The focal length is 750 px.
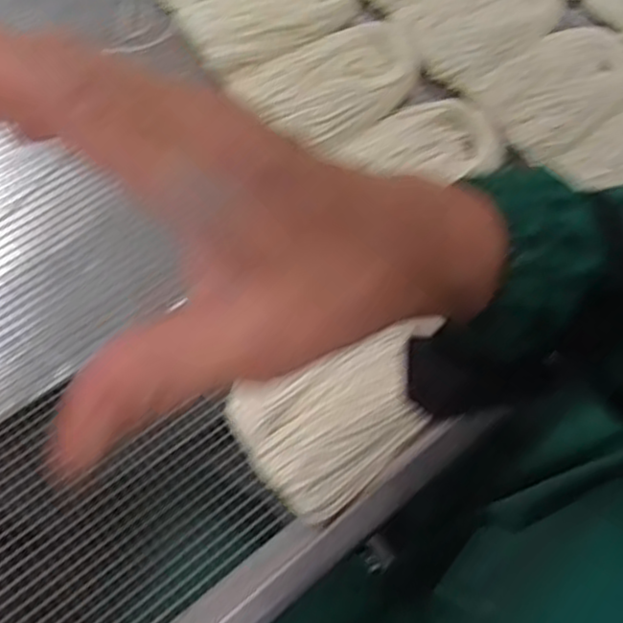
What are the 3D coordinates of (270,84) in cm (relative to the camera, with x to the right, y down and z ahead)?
(-3.0, -17.1, 54.4)

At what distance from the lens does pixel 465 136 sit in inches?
21.60

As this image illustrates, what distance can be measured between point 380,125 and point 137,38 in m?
0.201

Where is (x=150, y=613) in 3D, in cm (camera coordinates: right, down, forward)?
(-9.0, 16.5, 45.0)

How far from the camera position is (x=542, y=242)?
0.245 m

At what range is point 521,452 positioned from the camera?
52.3 cm

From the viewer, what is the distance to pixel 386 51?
1.832ft

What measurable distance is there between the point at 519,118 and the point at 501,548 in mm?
309

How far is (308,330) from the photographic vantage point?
208 mm

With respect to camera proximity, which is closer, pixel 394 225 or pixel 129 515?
pixel 394 225

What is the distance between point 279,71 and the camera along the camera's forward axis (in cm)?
55.3

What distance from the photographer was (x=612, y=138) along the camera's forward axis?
563 mm

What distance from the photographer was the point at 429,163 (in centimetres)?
53.9

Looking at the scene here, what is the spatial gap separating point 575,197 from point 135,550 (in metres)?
0.328

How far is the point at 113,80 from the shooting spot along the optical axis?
175 millimetres

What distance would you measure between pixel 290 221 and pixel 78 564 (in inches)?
12.75

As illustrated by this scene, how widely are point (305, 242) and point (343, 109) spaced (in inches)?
14.35

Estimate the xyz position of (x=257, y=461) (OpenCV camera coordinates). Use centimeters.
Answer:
(-3.2, 8.5, 45.9)

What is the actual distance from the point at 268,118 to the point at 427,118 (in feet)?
0.394
